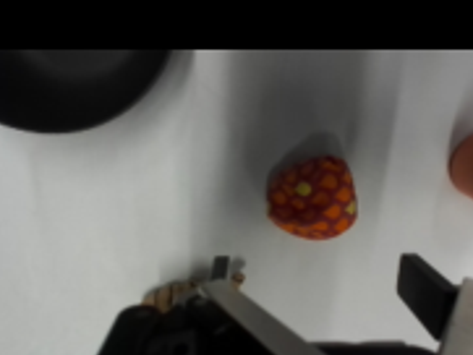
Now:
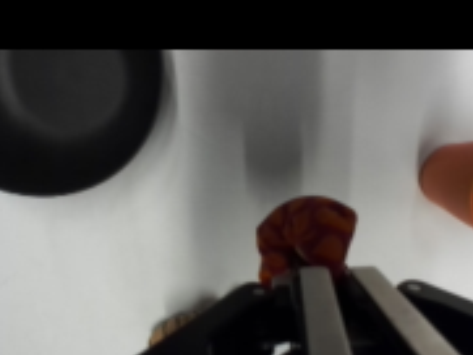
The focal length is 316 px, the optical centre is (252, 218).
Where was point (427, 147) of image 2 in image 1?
[461, 132]
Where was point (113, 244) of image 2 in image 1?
[110, 200]
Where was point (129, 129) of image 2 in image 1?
[137, 72]
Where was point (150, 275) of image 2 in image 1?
[145, 238]
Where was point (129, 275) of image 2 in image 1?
[123, 236]
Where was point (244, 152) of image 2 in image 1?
[260, 115]
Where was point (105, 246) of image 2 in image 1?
[101, 202]
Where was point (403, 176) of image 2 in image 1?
[431, 161]
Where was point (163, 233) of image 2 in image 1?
[163, 195]
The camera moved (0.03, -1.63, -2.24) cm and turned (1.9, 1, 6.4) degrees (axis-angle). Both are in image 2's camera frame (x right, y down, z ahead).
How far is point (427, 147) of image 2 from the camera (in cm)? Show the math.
Match in image 1: (461, 132)
Lens distortion: small
Corrected for the turn = (461, 132) rotated by (-1.9, -1, -6.4) degrees = (441, 122)
Shift in y = 122 − 147 = -25 px
Pixels from centre = 122 − 218 = -96 px
Depth = (focal length × move down − pixels from centre × move ahead) ÷ shift = (316 × (-1.63) − (-96) × (-2.24)) ÷ (-25) = (-515.08 − 215.04) ÷ (-25) = -730.12 ÷ (-25) = 29.2 cm
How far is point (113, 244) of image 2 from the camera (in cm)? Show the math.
Match in image 1: (110, 200)
Lens distortion: small
Corrected for the turn = (110, 200) rotated by (-1.9, -1, -6.4) degrees = (103, 227)
Shift in y = 227 − 244 = -17 px
Pixels from centre = 227 − 218 = 9 px
Depth = (focal length × move down − pixels from centre × move ahead) ÷ shift = (316 × (-1.63) − 9 × (-2.24)) ÷ (-17) = (-515.08 − (-20.16)) ÷ (-17) = -494.92 ÷ (-17) = 29.1 cm
